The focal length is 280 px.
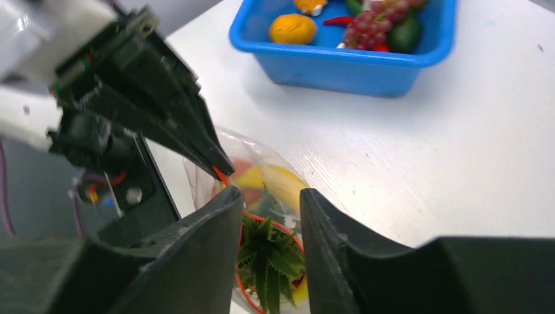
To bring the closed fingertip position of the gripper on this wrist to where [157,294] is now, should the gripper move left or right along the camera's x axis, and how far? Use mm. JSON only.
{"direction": "left", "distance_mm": 21}

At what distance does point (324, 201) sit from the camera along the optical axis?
0.117 meters

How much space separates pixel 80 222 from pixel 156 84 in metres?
0.454

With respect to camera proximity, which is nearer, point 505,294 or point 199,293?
point 505,294

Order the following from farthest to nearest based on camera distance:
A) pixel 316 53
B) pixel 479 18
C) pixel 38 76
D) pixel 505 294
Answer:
pixel 479 18, pixel 316 53, pixel 38 76, pixel 505 294

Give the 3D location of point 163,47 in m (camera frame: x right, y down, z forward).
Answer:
(-0.084, -0.082, 0.211)

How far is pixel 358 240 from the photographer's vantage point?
0.247 ft

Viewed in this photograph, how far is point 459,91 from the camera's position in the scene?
445mm

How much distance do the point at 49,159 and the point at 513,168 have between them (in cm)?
82.6

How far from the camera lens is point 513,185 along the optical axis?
376mm

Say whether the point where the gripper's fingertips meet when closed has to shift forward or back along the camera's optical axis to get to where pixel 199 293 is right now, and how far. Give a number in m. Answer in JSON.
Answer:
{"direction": "back", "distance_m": 0.072}

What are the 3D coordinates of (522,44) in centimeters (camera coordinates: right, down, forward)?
(40.1, -17.9, 45.2)

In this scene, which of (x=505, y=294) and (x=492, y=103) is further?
(x=492, y=103)

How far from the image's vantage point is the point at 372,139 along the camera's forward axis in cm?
44.6

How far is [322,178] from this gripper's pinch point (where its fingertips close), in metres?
0.300

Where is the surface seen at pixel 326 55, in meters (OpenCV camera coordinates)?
(0.069, -0.134, 0.376)

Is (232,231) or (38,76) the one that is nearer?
(232,231)

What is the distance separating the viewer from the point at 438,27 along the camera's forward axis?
1.203 feet

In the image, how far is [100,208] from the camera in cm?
50.8

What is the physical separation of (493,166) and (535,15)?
0.953 ft

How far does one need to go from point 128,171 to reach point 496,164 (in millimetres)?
593

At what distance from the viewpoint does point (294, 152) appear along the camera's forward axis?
46.8cm

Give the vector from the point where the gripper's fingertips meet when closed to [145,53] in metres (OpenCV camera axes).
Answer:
(-0.075, -0.079, 0.018)

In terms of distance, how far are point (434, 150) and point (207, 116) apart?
342mm

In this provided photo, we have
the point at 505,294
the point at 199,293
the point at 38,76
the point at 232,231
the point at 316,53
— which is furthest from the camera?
the point at 316,53

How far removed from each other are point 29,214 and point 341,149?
1.974 ft

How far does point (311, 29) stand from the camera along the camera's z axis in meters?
0.506
